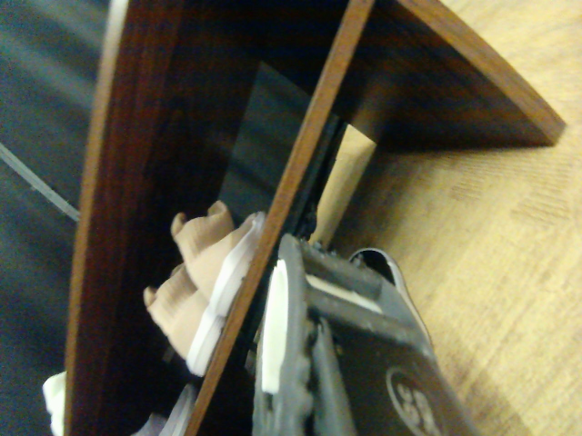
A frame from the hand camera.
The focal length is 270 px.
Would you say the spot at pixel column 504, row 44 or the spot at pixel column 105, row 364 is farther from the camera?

The spot at pixel column 105, row 364

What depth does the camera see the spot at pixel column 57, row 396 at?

0.316 meters

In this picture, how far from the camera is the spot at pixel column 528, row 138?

0.147 meters

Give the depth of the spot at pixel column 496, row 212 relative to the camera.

0.156 meters

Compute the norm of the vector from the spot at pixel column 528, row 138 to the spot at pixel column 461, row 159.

0.059 meters

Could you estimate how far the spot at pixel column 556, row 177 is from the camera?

0.131 meters

